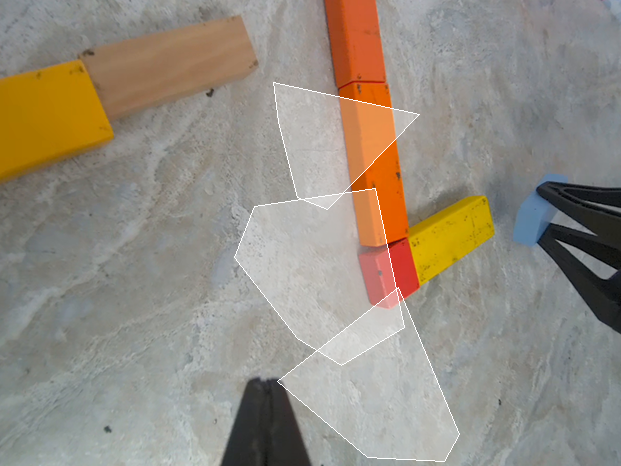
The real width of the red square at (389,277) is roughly 3 centimetres.
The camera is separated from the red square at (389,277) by 20 centimetres.
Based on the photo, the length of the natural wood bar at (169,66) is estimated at 7 centimetres.
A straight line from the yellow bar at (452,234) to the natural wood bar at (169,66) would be 20 centimetres long.
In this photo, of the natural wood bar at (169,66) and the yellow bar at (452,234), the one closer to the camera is the natural wood bar.
